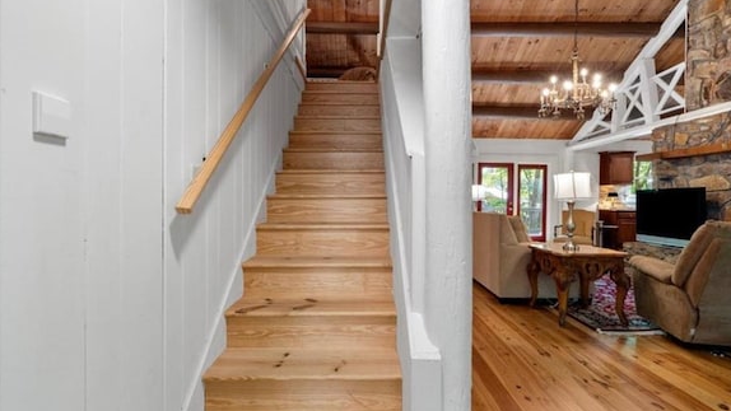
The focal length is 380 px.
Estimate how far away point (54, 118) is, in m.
0.857
